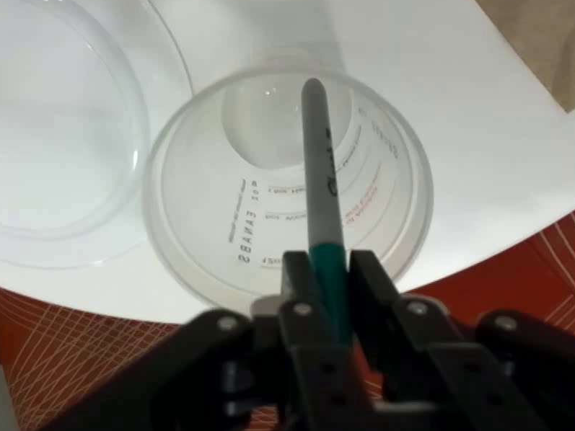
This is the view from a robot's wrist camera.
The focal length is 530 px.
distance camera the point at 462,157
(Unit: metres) Approximately 0.293 metres.
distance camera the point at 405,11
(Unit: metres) Approximately 0.258 metres.
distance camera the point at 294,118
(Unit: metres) Approximately 0.247 metres.
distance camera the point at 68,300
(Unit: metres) Approximately 0.318 metres.
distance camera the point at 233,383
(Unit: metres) Approximately 0.118 metres.
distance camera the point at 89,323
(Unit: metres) Approximately 0.660 metres.
